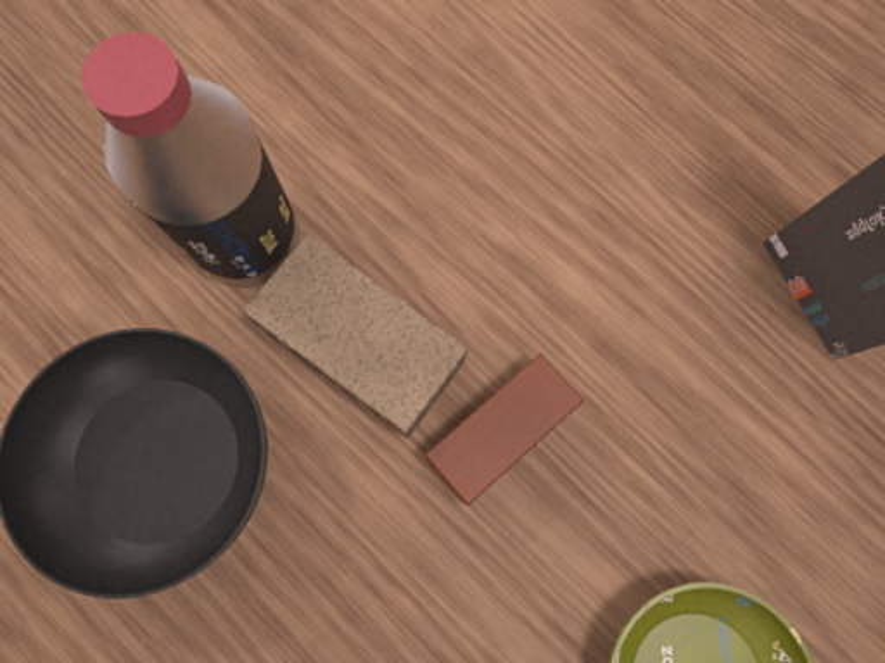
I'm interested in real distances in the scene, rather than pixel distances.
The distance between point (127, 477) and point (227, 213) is 142 mm.
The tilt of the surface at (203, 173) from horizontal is 63 degrees.
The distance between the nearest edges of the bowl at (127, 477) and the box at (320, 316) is 21 mm.
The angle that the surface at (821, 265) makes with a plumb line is 0 degrees.
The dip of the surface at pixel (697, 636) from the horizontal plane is 0 degrees.
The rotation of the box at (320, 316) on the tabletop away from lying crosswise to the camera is 36 degrees.
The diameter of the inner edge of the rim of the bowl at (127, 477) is 112 mm.
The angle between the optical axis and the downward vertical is 13 degrees.
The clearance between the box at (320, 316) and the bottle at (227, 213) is 10 mm.
